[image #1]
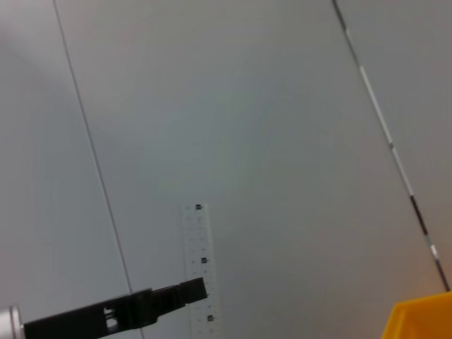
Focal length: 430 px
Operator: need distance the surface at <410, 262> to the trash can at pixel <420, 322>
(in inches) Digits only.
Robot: 2.3
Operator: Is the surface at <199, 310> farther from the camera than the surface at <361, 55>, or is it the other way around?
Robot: surface at <199, 310>
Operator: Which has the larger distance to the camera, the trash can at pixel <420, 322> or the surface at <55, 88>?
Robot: surface at <55, 88>
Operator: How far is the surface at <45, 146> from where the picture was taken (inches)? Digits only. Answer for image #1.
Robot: 28.4
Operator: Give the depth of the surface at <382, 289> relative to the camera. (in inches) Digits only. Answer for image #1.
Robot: 17.7
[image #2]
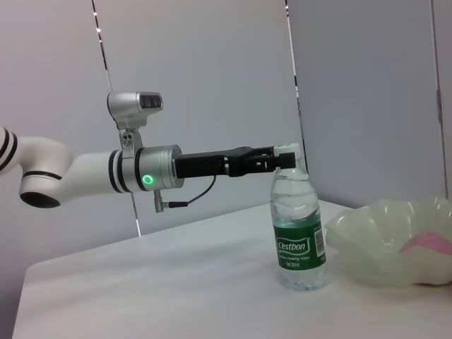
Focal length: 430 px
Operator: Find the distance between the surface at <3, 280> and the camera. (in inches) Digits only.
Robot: 32.0
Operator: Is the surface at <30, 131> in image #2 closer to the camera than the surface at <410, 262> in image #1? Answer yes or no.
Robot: No.
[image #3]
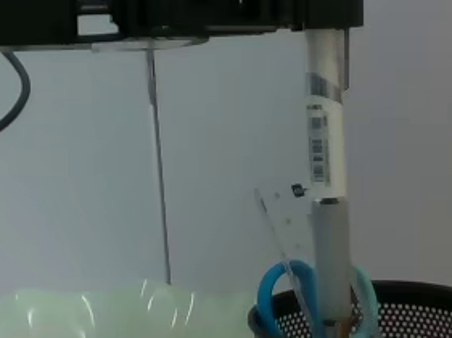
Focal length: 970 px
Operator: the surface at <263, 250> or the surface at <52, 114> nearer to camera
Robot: surface at <263, 250>
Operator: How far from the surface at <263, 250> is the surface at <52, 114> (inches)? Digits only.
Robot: 7.5
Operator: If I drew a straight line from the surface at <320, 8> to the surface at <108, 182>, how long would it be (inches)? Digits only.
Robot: 13.1
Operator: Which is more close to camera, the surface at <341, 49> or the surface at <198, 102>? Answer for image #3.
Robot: surface at <341, 49>
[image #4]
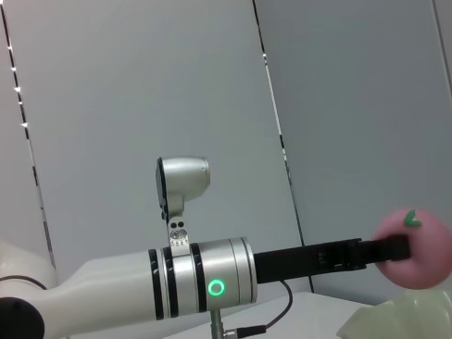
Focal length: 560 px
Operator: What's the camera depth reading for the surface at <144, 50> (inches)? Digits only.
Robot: 35.8
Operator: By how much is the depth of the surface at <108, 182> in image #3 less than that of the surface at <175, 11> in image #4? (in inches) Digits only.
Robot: 12.3
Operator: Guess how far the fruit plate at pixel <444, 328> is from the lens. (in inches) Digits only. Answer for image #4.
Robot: 23.0
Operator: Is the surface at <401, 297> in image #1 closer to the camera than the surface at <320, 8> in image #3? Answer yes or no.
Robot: No.
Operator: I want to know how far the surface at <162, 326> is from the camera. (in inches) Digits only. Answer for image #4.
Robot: 34.9
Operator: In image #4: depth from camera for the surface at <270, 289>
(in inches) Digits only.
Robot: 37.8
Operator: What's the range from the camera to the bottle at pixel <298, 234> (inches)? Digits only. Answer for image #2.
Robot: 20.0
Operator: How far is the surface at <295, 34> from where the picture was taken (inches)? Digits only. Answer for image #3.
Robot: 20.0
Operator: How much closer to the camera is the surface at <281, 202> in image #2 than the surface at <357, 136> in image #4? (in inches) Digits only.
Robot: 10.7
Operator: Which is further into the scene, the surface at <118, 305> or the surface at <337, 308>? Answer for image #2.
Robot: surface at <118, 305>
